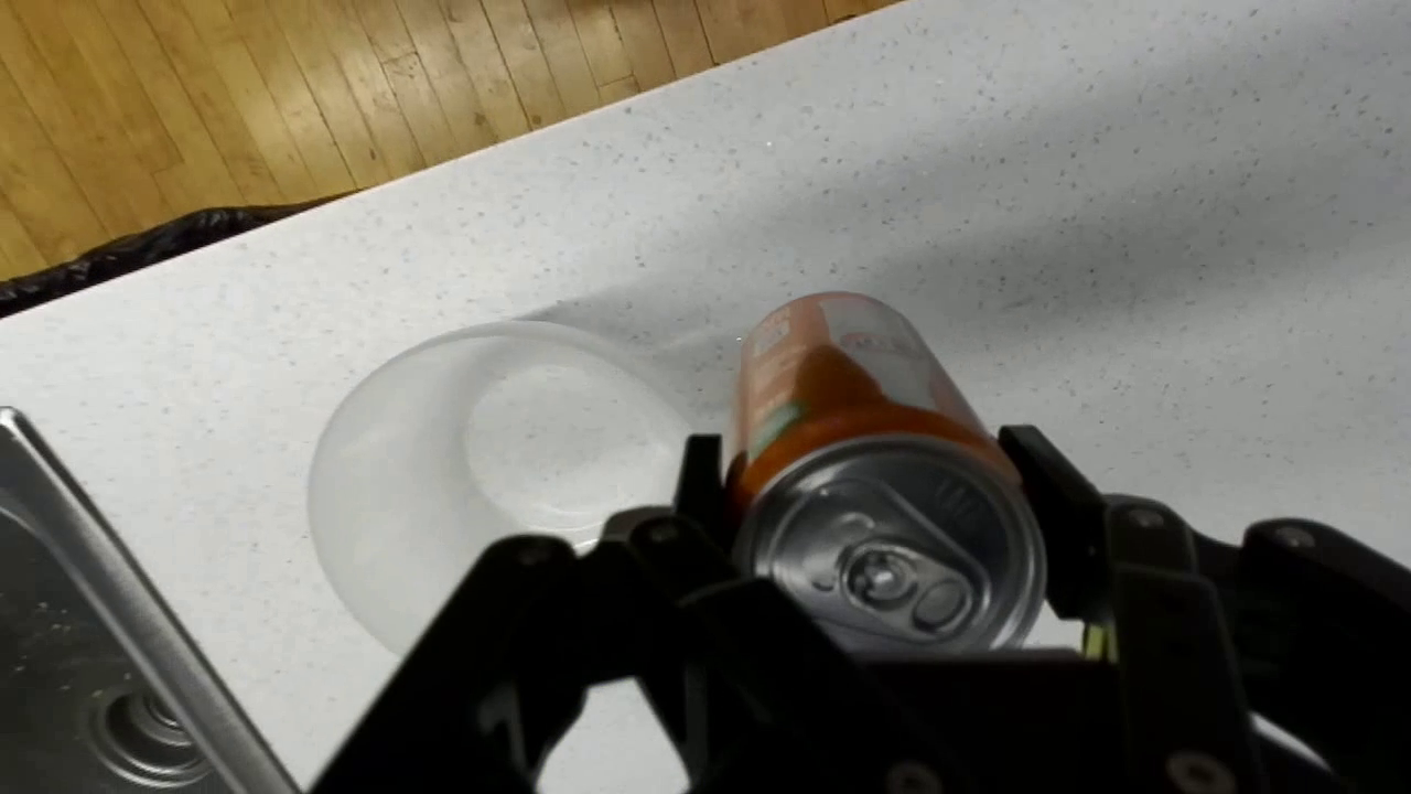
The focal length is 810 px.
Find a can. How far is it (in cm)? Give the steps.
Pixel: (889, 527)
Endpoints: (729, 488), (1007, 460)
Size in pixels = sqrt((1007 - 729)**2 + (488 - 460)**2) = 279 px
Actual size ~ 4.6 cm
Depth = focal length * actual size / size in pixels = 810 * 4.6 / 279 = 13.4 cm
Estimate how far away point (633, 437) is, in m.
0.46
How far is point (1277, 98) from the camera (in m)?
0.39
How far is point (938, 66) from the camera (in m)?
0.38
